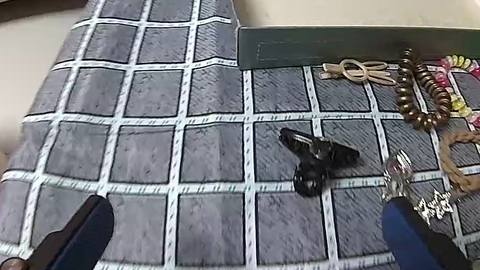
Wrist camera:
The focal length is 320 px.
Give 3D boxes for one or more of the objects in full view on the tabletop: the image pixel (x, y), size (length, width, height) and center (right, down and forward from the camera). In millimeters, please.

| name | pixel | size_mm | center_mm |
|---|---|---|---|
| black hair clip | [318, 157] | [42, 28, 16] | [38, 16, 161] |
| brown bead bracelet | [410, 69] | [51, 35, 19] | [116, -27, 185] |

